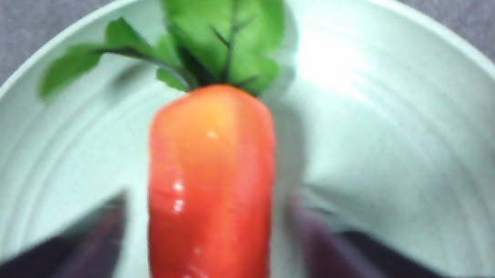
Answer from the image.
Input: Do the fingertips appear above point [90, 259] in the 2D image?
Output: Yep
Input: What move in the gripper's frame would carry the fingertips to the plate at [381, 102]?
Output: Right 58 millimeters, up 27 millimeters, forward 18 millimeters
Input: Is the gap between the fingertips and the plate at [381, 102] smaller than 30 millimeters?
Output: Nope
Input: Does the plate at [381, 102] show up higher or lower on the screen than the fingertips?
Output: Higher
